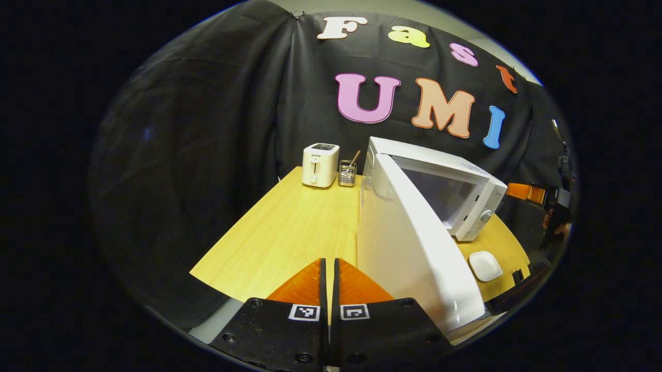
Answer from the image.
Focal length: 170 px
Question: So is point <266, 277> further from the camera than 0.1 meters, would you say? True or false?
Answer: true

